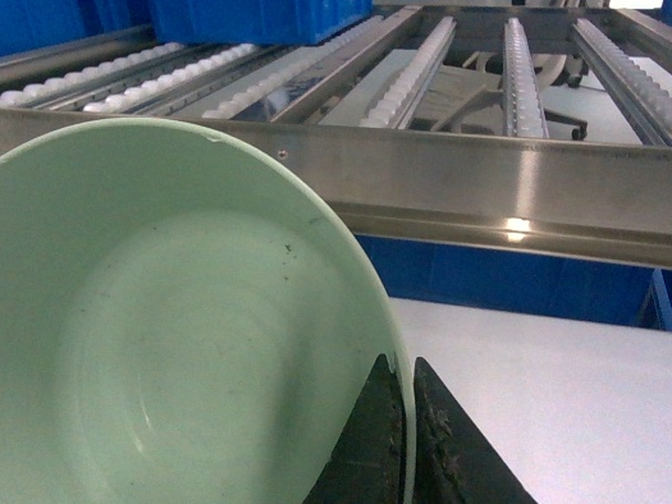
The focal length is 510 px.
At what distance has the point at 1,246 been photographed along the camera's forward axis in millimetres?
126

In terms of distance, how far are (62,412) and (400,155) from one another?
0.335 metres

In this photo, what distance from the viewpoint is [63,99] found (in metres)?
0.699

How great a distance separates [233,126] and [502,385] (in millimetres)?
324

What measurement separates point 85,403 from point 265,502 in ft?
0.190

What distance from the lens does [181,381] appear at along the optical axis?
5.65 inches

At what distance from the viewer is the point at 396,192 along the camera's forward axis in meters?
0.444

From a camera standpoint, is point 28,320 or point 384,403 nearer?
point 384,403

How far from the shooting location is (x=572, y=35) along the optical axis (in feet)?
3.563

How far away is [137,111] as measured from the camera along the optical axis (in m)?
0.627

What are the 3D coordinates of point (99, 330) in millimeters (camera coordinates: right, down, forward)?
(-66, 22, 145)

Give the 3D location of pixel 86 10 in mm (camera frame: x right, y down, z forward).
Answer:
(-447, -434, 935)

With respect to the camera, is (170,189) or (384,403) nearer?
(384,403)

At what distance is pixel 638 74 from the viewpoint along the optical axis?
70.3 centimetres

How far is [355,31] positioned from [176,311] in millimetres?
1045

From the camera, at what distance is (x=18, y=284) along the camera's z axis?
13.4 cm

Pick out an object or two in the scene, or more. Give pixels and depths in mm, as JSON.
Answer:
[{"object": "roller shelf", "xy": [517, 65], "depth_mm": 760}]

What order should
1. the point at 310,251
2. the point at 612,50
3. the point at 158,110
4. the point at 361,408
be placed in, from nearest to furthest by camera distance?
the point at 361,408
the point at 310,251
the point at 158,110
the point at 612,50
